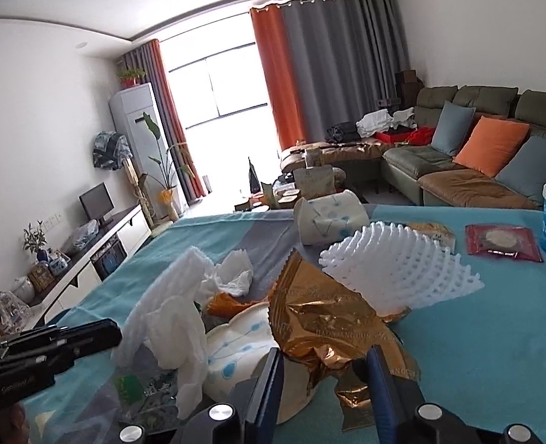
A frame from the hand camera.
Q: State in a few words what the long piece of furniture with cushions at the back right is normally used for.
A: Sitting and relaxing
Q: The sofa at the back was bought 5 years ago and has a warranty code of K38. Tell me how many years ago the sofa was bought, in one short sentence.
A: The sofa was bought 5 years ago.
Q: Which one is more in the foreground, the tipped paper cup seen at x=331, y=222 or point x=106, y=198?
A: tipped paper cup seen at x=331, y=222
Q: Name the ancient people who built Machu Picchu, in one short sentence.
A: Machu Picchu was built by the Inca.
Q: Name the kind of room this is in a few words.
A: A living room
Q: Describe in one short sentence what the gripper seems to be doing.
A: It seems to be picking up or sorting wrappers and other litter.
